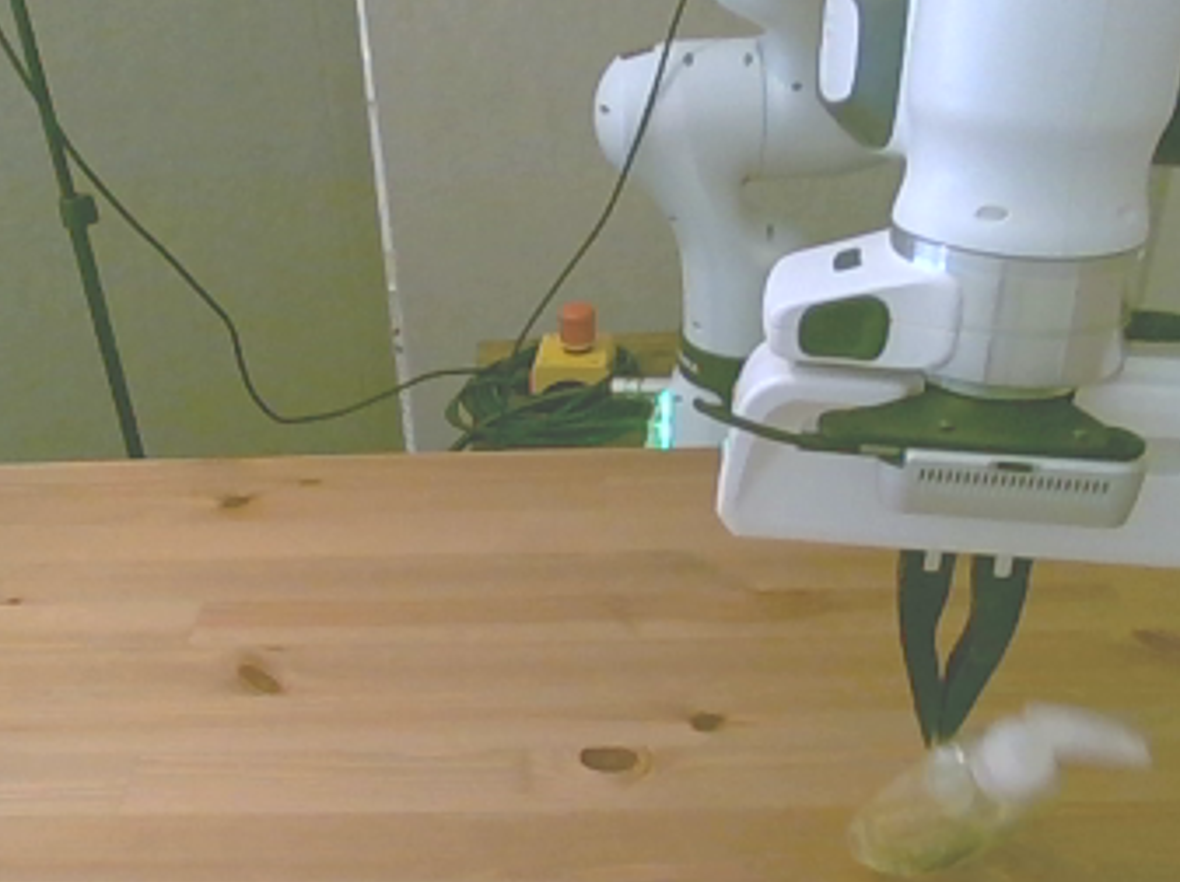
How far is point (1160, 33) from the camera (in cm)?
42.3
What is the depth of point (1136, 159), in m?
0.45
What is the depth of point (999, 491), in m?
0.52
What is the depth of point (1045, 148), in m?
0.44
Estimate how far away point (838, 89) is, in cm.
51.5
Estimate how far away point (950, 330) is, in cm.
47.1
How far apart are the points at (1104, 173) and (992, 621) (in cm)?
18.5
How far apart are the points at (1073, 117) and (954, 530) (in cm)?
16.1
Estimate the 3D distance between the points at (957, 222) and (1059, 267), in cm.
3.6
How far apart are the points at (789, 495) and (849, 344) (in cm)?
7.0
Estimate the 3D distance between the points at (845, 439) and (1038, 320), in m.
0.09
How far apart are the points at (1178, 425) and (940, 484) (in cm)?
8.4
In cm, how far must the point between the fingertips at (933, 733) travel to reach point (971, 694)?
3.2
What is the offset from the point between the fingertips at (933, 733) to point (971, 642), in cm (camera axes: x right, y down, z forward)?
0.5, -4.1, -3.6
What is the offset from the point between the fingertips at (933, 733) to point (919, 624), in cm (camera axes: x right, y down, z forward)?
-1.6, -4.8, -3.6
